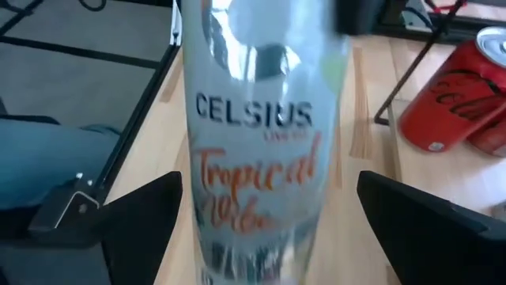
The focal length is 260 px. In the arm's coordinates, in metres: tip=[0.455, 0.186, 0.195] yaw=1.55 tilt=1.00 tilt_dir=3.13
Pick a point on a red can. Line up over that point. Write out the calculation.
Red can: at (459, 100)
Going straight down, the gripper lands at: (276, 184)
Error right in the picture ≈ 0.178 m
Error up in the picture ≈ 0.119 m
Picture right, in the arm's axes = (cos(yaw), sin(yaw)) = (cos(1.55), sin(1.55)) = (0.021, 1.000)
Picture up, in the arm's axes = (-sin(yaw), cos(yaw)) = (-1.000, 0.021)
Move = error right · picture right + error up · picture up = 0.178 · (0.021, 1.000) + 0.119 · (-1.000, 0.021) = (-0.115, 0.180) m
New position = tip + move = (0.455, 0.186) + (-0.115, 0.180) = (0.340, 0.366) m
Length of the move = √((-0.115)² + 0.180²) = 0.214 m
Lined up to begin with (within 0.02 m)? 0.214 ≥ 0.02, so no
